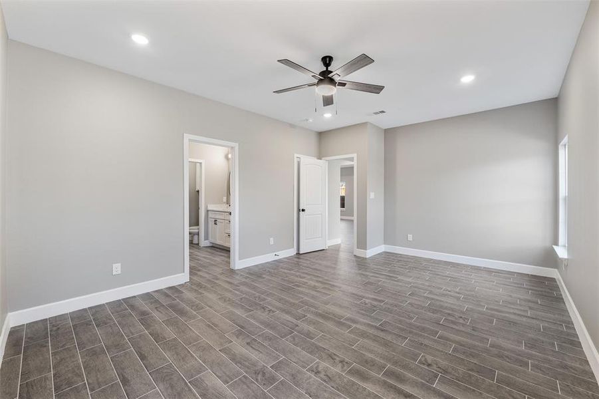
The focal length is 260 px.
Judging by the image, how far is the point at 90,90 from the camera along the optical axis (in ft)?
9.95

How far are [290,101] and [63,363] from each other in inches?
156

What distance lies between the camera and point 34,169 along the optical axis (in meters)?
2.69

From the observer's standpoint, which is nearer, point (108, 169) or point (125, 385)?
point (125, 385)

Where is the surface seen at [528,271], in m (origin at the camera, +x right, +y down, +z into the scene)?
(3.76, 1.18, 4.29)

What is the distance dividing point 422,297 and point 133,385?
3098mm

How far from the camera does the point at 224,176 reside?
22.4 ft

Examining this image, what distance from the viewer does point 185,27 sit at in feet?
7.86

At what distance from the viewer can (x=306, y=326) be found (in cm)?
258

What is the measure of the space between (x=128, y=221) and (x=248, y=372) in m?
2.48

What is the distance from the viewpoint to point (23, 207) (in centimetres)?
262

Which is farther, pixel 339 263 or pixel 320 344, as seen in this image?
pixel 339 263

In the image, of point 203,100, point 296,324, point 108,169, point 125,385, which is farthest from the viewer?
point 203,100

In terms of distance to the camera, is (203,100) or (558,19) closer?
(558,19)

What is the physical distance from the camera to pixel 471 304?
311cm

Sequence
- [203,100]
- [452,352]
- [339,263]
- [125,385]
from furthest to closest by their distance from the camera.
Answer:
[339,263]
[203,100]
[452,352]
[125,385]

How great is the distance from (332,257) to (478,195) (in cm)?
297

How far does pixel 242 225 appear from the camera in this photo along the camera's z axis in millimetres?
4660

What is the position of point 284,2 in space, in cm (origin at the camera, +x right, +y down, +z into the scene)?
(-12, -157, 209)

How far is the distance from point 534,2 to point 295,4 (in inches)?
74.4

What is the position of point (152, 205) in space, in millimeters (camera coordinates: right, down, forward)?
(-1986, 85, 3537)

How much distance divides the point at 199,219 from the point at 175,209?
123 inches

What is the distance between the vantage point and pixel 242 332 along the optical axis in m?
2.47
